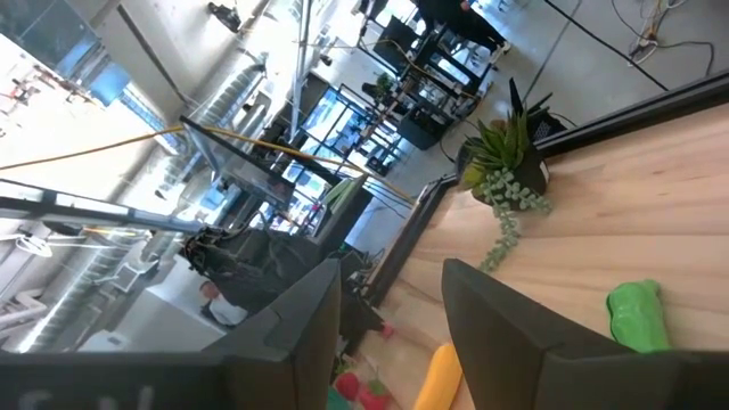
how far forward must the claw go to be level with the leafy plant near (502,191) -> Approx. 0.334 m.
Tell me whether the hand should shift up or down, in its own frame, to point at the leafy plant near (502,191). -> You'd move down.
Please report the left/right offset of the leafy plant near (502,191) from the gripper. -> It comes to 0.162 m right.
